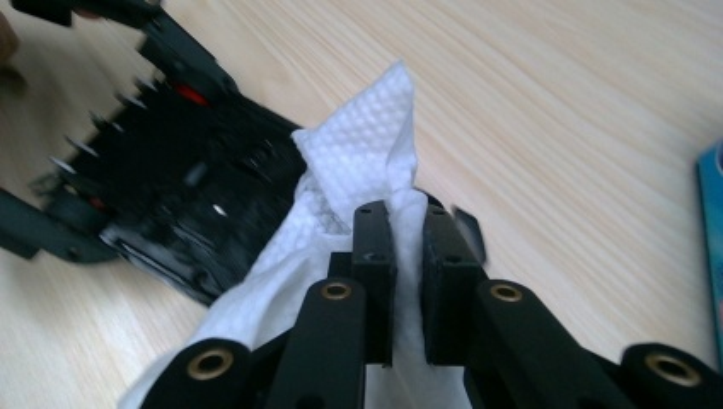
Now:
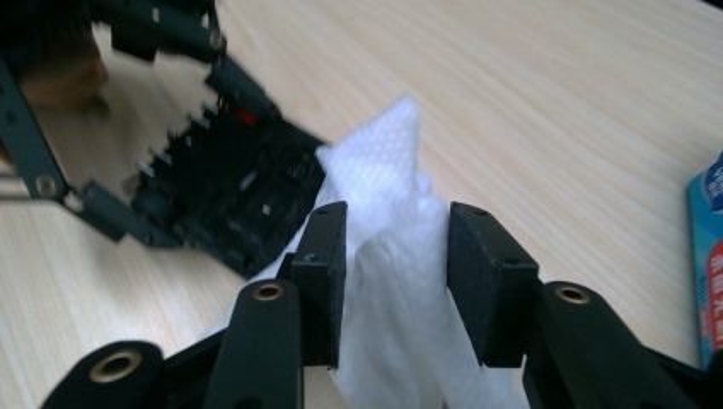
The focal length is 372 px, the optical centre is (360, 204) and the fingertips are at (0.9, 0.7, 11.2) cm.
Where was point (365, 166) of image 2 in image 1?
[354, 155]
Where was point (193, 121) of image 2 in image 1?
[126, 100]
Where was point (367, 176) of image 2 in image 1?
[357, 168]
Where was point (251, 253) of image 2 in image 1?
[203, 265]
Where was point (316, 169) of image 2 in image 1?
[281, 158]
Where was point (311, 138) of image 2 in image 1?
[275, 119]
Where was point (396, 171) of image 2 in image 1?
[391, 161]
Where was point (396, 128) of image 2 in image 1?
[389, 107]
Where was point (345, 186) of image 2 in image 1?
[331, 182]
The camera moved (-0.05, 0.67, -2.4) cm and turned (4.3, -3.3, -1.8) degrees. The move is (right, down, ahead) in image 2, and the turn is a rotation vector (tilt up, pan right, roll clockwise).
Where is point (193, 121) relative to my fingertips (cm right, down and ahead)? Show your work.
Same point in image 1: (126, 100)
Lens distortion: small
Without the rotation = (126, 100) rotated by (-4.3, 3.3, 1.8) degrees = (161, 126)
Parallax in x = 161 - 193 = -32 px
Pixels from centre = 161 - 360 = -199 px
Depth = (focal length * move right - pixels from centre * move ahead) / parallax = (372 * (-0.05) - (-199) * (-2.4)) / (-32) = (-18.6 - 477.6) / (-32) = -496.2 / (-32) = 15.5 cm
Right of the camera = (x - centre x) * depth / focal length = (193 - 360) * 15.5 / 372 = -7.0 cm
Down from the camera = (y - centre y) * depth / focal length = (121 - 204) * 15.5 / 372 = -3.5 cm
From the fingertips = (right, down, depth) - fingertips = (-7.0, -3.5, 15.5) - (0.9, 0.7, 11.2) = (-7.9, -4.2, 4.3) cm
Would the fingertips close on that exact spot? no
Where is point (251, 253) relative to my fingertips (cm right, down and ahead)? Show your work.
Same point in image 1: (203, 265)
Lens distortion: small
Without the rotation = (203, 265) rotated by (-4.3, 3.3, 1.8) degrees = (223, 288)
Parallax in y = 288 - 253 = 35 px
Pixels from centre = 288 - 204 = 84 px
Depth = (focal length * move down - pixels from centre * move ahead) / parallax = (372 * 0.67 - 84 * (-2.4)) / 35 = (249.24 - (-201.6)) / 35 = 450.84 / 35 = 12.9 cm
Right of the camera = (x - centre x) * depth / focal length = (251 - 360) * 12.9 / 372 = -3.8 cm
Down from the camera = (y - centre y) * depth / focal length = (253 - 204) * 12.9 / 372 = 1.7 cm
From the fingertips = (right, down, depth) - fingertips = (-3.8, 1.7, 12.9) - (0.9, 0.7, 11.2) = (-4.7, 1.0, 1.7) cm
Would the fingertips close on that exact spot? maybe
